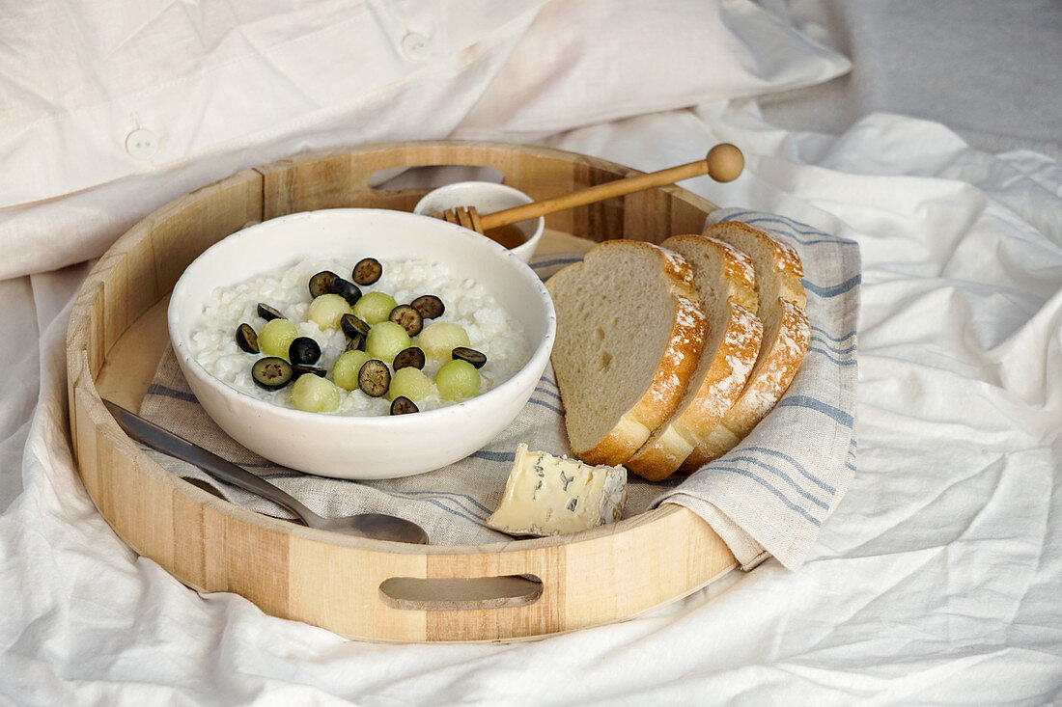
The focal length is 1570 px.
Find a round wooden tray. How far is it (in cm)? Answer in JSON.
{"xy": [321, 556], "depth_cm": 69.2}
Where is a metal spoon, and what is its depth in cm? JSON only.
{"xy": [263, 486], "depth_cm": 74.3}
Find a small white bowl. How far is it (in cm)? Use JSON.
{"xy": [362, 432], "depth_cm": 73.3}
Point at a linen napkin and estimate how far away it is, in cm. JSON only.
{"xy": [724, 491], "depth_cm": 72.9}
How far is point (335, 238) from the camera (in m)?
0.89
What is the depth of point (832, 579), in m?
0.77
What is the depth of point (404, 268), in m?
0.88
